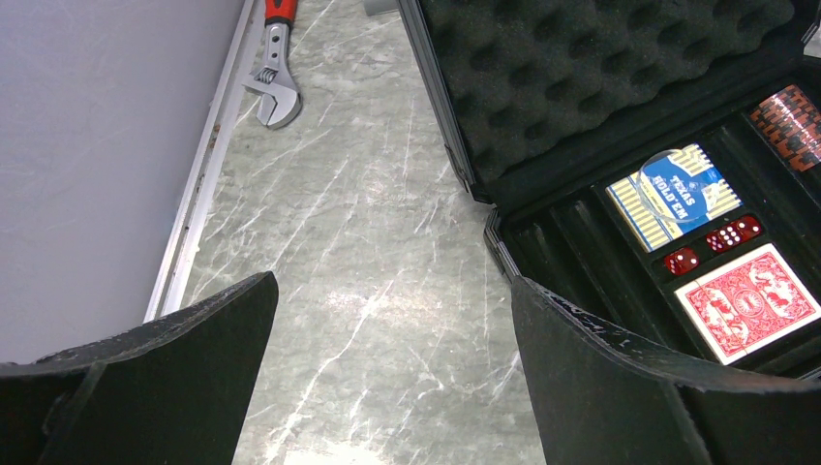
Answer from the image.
The red-handled wrench located at [269, 81]: nearer than 90 cm to the end effector's fingertips?
Answer: yes
Compared with the jaws, is the red card deck located at [747, 302] on the left or the right?
Answer: Right, judging by the image.
Report the distance the red card deck located at [747, 302] lies ahead of the fingertips along the gripper's heading. In cm, please.
Answer: It's 8.8 cm.
